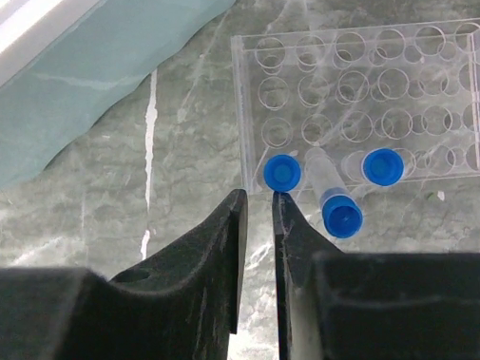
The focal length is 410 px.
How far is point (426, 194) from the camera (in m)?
0.226
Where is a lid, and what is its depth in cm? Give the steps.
Position in the image: (283, 169)
Edge pixels: (263, 173), (300, 173)
Size in the image = 300 - 263 = 37 px
Actual size ≈ 1.3 cm
Distance from the camera = focal length × actual size / size in the image = 410 × 1.3 / 37 = 14.4 cm
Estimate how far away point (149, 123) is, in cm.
22.7
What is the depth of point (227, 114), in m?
0.227
